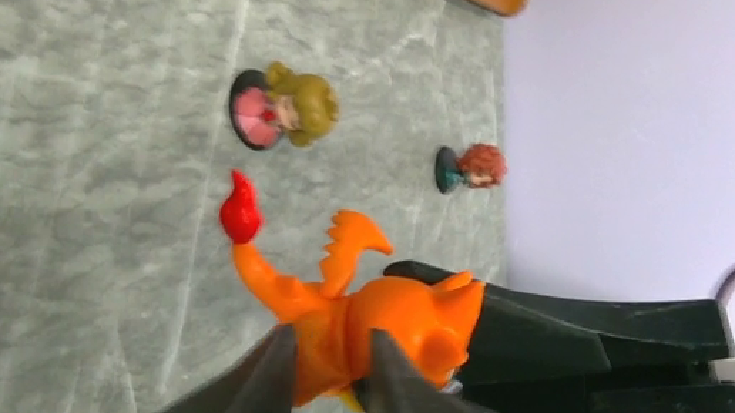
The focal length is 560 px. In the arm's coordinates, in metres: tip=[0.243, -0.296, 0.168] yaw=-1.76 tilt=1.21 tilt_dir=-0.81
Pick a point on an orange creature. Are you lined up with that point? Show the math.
Orange creature: at (430, 319)
Where the gripper would land, going straight down: (38, 307)
Error right in the image ≈ 0.026 m
Error up in the image ≈ 0.004 m
Image right, in the arm's axes = (cos(yaw), sin(yaw)) = (cos(-1.76), sin(-1.76)) = (-0.188, -0.982)
Image up, in the arm's axes = (-sin(yaw), cos(yaw)) = (0.982, -0.188)
Move = error right × image right + error up × image up = 0.026 × (-0.188, -0.982) + 0.004 × (0.982, -0.188) = (-0.001, -0.026) m
New position = tip + move = (0.243, -0.296) + (-0.001, -0.026) = (0.242, -0.322) m
Distance to move = √((-0.001)² + (-0.026)²) = 0.026 m
Lined up (within 0.02 m)? 0.026 ≥ 0.02, so no
